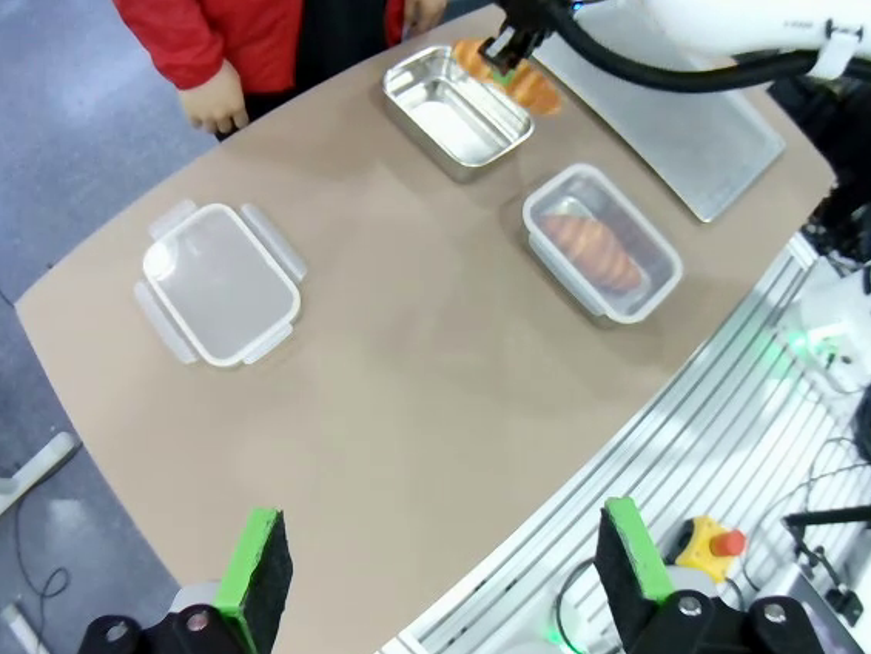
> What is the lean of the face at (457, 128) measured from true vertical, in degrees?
90 degrees.
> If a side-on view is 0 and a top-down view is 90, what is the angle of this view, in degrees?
71 degrees.
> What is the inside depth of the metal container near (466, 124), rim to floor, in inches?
2.0 inches.
